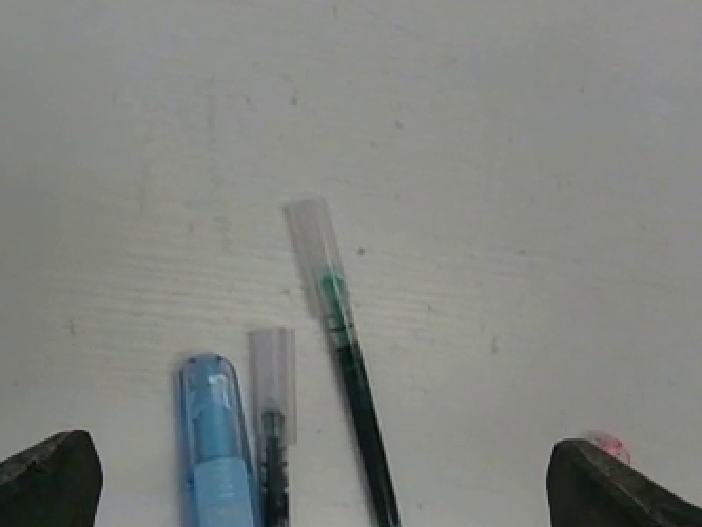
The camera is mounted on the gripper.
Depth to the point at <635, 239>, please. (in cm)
I'd estimate 37.1 cm.
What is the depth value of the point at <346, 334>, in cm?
Its depth is about 31.4 cm.
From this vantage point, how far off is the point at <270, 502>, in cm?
Roughly 29.5 cm.
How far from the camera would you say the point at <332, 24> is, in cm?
I'd say 33.4 cm.
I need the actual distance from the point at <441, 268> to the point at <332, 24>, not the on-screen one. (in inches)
About 4.1 in, straight-line.
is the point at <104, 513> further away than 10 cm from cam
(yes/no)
yes
